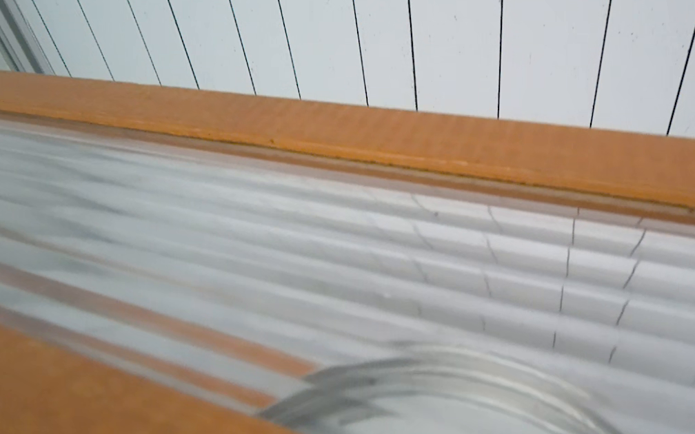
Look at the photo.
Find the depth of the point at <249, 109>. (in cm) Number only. 14.1
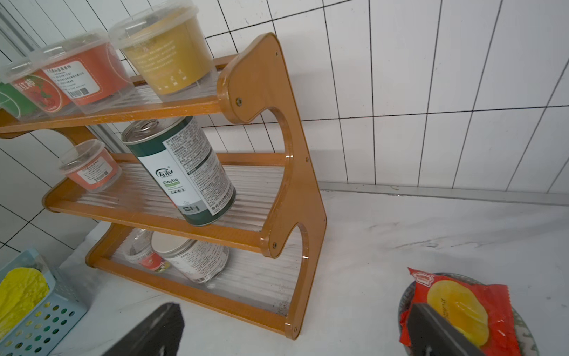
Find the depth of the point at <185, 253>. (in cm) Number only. 36.1
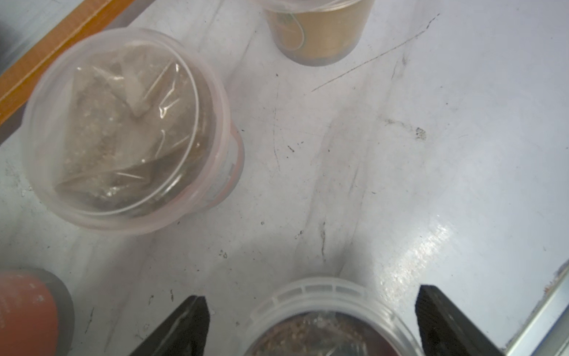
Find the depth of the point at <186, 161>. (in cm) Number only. 8.8
